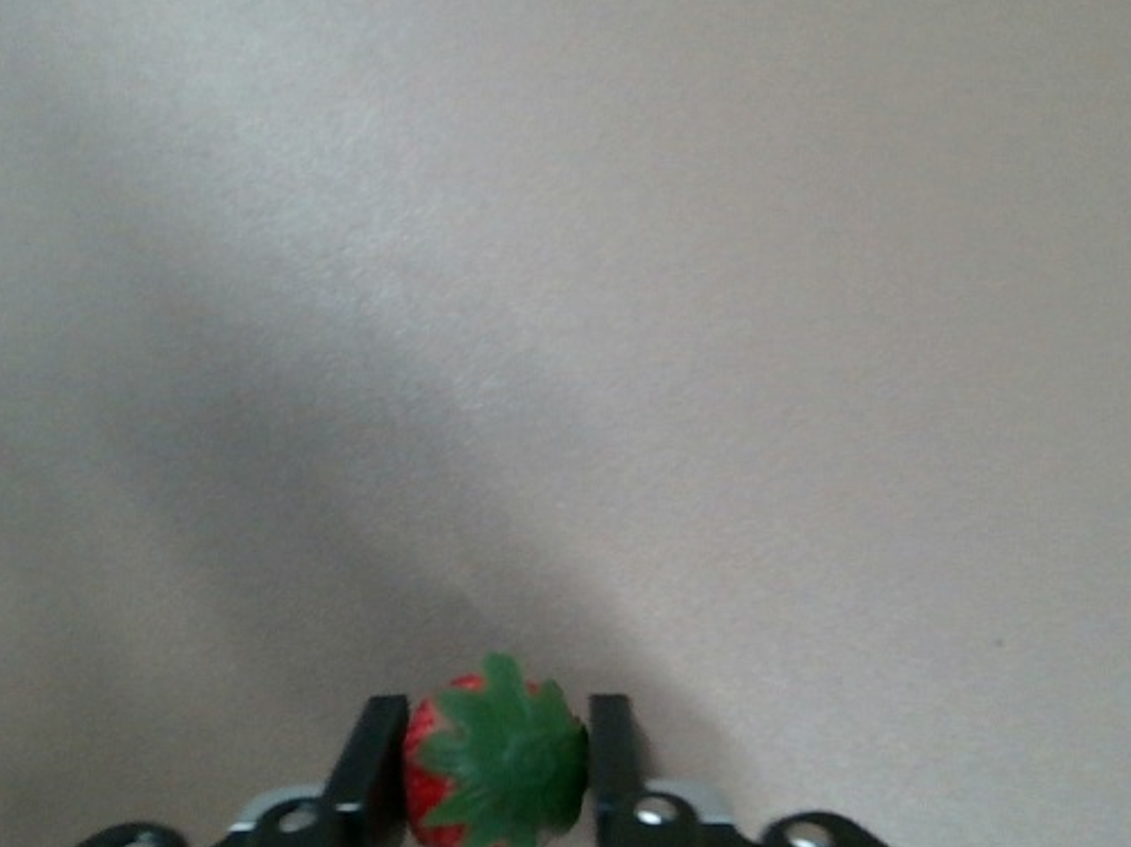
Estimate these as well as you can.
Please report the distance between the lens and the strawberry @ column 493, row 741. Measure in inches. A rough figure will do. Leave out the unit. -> 6
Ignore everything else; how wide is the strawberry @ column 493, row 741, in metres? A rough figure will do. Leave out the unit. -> 0.03
